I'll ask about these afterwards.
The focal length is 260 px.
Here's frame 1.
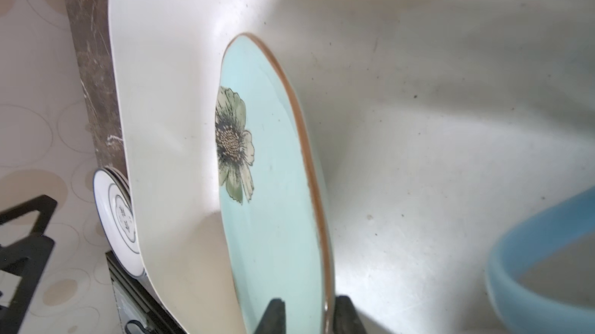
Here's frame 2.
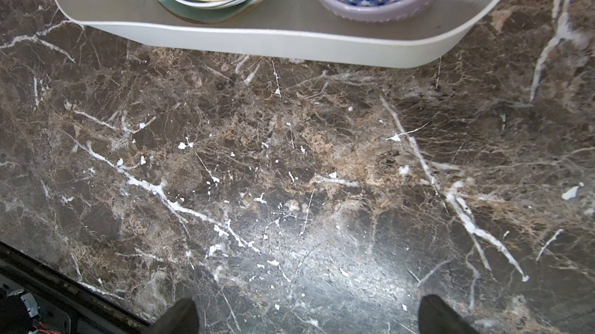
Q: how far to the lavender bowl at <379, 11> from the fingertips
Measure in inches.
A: 6.1 inches
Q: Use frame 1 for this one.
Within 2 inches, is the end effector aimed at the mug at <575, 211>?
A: nope
